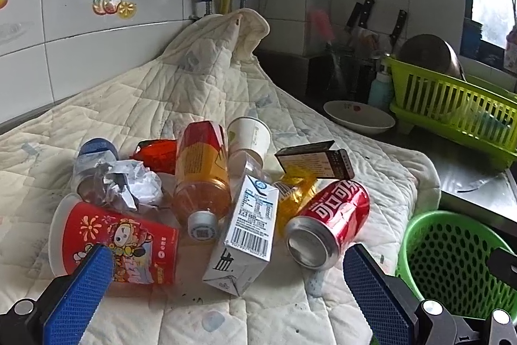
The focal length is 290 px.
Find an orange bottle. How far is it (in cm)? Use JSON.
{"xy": [201, 202], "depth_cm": 29.7}
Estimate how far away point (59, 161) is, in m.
0.419
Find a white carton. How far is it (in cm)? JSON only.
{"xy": [242, 250], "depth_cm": 22.3}
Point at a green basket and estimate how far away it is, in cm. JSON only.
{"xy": [446, 248], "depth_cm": 41.6}
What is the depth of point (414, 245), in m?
0.418
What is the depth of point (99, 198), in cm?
33.2
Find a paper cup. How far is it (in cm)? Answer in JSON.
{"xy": [250, 135], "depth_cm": 42.8}
